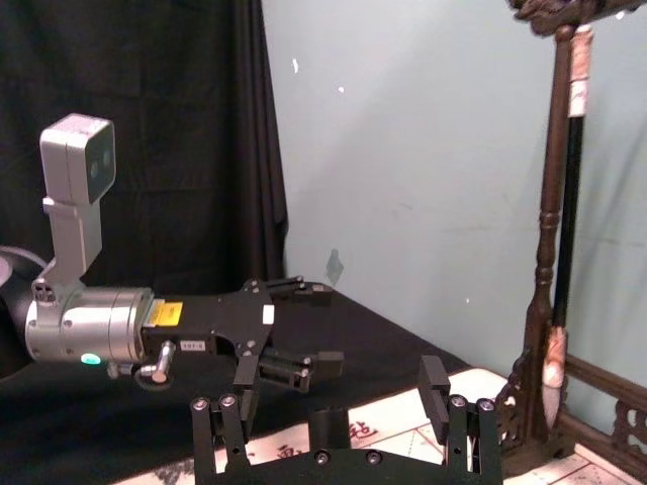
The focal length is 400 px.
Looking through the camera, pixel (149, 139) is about 78 cm away.
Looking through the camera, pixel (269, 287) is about 35 cm away.
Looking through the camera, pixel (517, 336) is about 43 cm away.
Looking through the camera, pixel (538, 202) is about 40 cm away.
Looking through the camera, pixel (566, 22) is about 25 cm away.
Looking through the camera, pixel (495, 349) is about 46 cm away.
